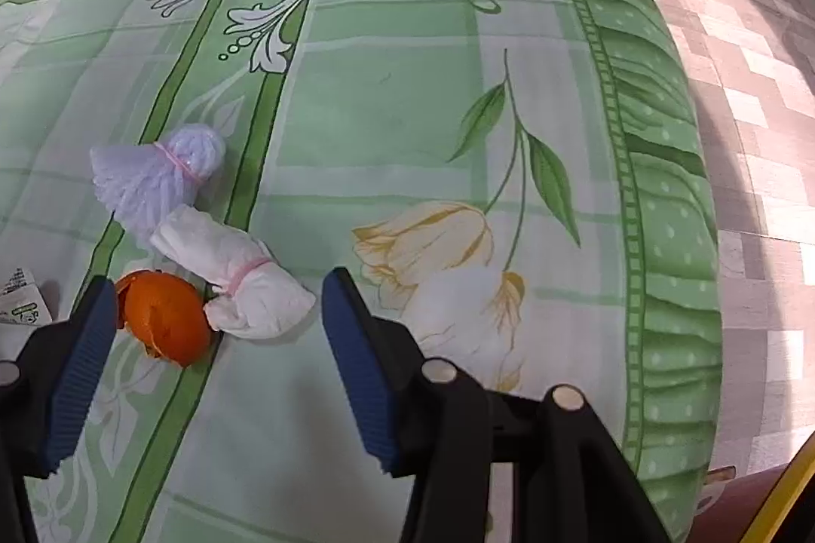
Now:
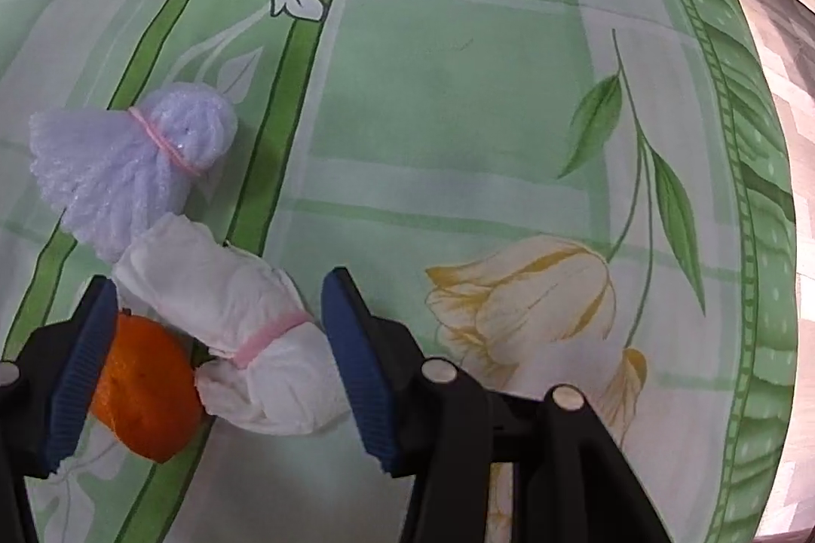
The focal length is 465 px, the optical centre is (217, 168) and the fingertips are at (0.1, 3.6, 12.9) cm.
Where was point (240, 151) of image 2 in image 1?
[231, 167]
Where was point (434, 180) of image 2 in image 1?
[359, 173]
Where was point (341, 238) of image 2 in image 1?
[297, 217]
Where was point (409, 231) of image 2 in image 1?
[341, 207]
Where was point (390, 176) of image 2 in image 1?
[330, 173]
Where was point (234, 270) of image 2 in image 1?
[224, 235]
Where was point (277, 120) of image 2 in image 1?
[254, 145]
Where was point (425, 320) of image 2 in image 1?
[353, 261]
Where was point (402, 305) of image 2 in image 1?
[338, 254]
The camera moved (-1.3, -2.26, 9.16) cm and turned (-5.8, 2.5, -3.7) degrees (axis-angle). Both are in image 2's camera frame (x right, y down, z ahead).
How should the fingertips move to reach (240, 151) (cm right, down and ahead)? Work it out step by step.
Same point in image 1: (231, 167)
Lens distortion: small
Without the rotation = (231, 167) rotated by (5.8, -2.5, 3.7) degrees = (212, 120)
Disparity in y = 120 − 151 = -31 px
Pixels from centre = 120 − 168 = -48 px
Depth = (focal length × move down − pixels from centre × move ahead) / disparity = (465 × (-2.26) − (-48) × 9.16) / (-31) = (-1050.9 − (-439.68)) / (-31) = -611.22 / (-31) = 19.7 cm
Right of the camera = (x − centre x) × depth / focal length = (240 − 217) × 19.7 / 465 = 1.0 cm
Down from the camera = (y − centre y) × depth / focal length = (151 − 168) × 19.7 / 465 = -0.7 cm
Offset = (right, down, depth) − fingertips = (1.0, -0.7, 19.7) − (0.1, 3.6, 12.9) = (0.9, -4.3, 6.8) cm
Between the fingers? no
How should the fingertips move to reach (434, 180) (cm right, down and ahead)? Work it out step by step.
Same point in image 1: (359, 173)
Lens distortion: too large to triangulate
Depth ≈ 15.9 cm
Right of the camera ≈ 8.0 cm
Down from the camera ≈ 0.4 cm
Offset = (right, down, depth) − fingertips = (8.0, 0.4, 15.9) − (0.1, 3.6, 12.9) = (7.9, -3.2, 3.0) cm
Between the fingers? no
